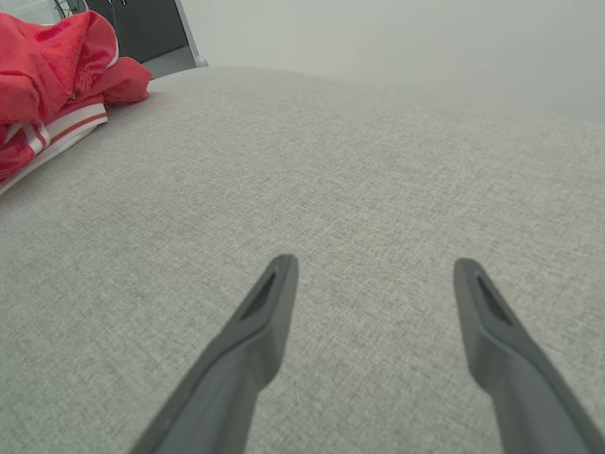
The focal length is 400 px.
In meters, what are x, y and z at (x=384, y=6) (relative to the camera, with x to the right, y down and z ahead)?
(0.131, -0.356, 0.637)

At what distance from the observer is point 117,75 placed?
41.0 cm

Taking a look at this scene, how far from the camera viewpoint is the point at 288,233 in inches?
8.16

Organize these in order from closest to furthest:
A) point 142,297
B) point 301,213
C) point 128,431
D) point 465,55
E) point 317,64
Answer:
1. point 128,431
2. point 142,297
3. point 301,213
4. point 465,55
5. point 317,64

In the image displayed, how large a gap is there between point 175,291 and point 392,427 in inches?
4.61

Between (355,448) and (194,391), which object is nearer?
(194,391)

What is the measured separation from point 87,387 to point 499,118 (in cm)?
30.1

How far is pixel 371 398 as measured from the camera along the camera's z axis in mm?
128

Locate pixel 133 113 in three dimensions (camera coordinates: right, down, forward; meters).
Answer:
(-0.159, -0.109, 0.421)

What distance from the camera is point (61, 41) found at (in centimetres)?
34.8

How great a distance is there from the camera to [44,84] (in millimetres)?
329

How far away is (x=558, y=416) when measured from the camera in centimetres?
5.6

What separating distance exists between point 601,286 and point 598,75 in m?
0.479

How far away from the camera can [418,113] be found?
0.314 metres

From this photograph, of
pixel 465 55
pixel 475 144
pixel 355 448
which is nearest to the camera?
pixel 355 448

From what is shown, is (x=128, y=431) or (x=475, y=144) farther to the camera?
(x=475, y=144)

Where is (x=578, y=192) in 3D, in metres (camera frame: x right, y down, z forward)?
(0.144, -0.019, 0.187)

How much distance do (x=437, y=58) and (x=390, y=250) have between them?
21.59 inches

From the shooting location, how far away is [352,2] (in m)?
0.678

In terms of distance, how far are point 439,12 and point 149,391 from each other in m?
0.627

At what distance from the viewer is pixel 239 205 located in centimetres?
23.8

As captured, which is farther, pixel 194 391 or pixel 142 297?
pixel 142 297
